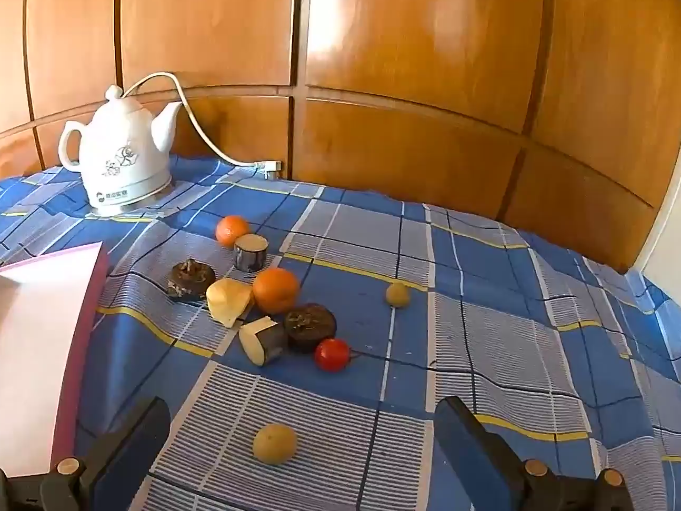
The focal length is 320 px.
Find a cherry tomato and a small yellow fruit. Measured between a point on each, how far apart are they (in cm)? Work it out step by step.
Cherry tomato: pixel (332, 353), depth ≈ 24.0 cm
Small yellow fruit: pixel (274, 446), depth ≈ 18.1 cm
Offset in the image plane ≈ 6.2 cm
Depth offset = 24.0 - 18.1 = 5.9 cm
Distance = sqrt(offset in the image plane^2 + depth offset^2) = sqrt(6.2^2 + 5.9^2) = 8.6 cm
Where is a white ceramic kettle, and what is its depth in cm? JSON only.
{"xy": [124, 144], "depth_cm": 36.9}
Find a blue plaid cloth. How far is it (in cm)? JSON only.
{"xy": [572, 358], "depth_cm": 26.0}
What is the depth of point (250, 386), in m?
0.233
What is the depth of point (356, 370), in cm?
25.3
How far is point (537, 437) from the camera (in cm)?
19.8
